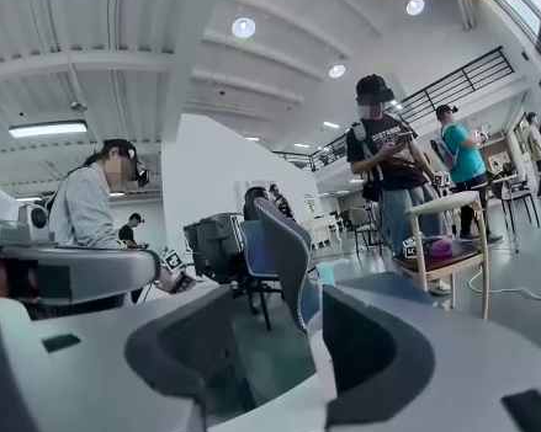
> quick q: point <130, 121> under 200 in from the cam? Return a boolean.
True
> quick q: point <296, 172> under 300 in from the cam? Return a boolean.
True
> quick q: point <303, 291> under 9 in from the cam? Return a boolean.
False
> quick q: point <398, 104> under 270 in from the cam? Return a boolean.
True
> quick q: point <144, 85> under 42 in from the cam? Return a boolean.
False
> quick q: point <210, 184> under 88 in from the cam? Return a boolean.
False
